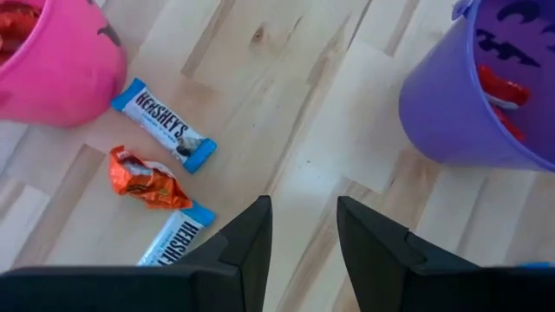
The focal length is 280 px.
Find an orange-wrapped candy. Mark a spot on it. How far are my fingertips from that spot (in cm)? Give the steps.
Where the fingertips would meet: at (305, 207), depth ≈ 11.0 cm
Orange-wrapped candy: at (141, 178), depth ≈ 22.2 cm
Forward = object depth − fingertip depth = 22.2 − 11.0 = 11.2 cm
Right of the fingertips ≈ -12.0 cm
Down from the fingertips ≈ -0.3 cm
Distance = √(forward² + right² + down²) = √(11.2² + (-12.0)² + (-0.3)²) = 16.4 cm
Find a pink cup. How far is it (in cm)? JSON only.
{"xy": [62, 74], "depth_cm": 17.7}
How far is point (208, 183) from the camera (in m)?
0.252
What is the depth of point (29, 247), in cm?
23.6
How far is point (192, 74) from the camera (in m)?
0.261
